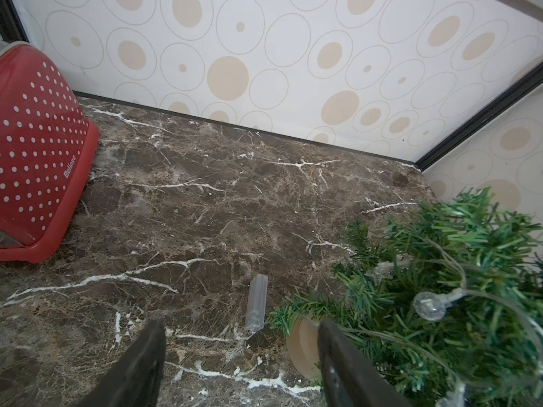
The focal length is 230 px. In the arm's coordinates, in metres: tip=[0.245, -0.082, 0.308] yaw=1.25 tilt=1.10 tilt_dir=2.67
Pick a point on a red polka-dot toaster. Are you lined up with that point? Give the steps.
Red polka-dot toaster: at (12, 148)
Going straight down, the gripper lands at: (181, 362)
Gap right in the image ≈ -0.238 m
Gap up in the image ≈ 0.195 m
Image right, in the arm's axes = (cos(yaw), sin(yaw)) = (cos(1.25), sin(1.25)) = (0.315, 0.949)
Image up, in the arm's axes = (-sin(yaw), cos(yaw)) = (-0.949, 0.315)
Move = gap right · image right + gap up · image up = -0.238 · (0.315, 0.949) + 0.195 · (-0.949, 0.315) = (-0.260, -0.164) m
New position = tip + move = (0.245, -0.082) + (-0.260, -0.164) = (-0.015, -0.246) m
Distance to move = √((-0.260)² + (-0.164)²) = 0.307 m
Lined up (within 0.02 m)? 0.307 ≥ 0.02, so no
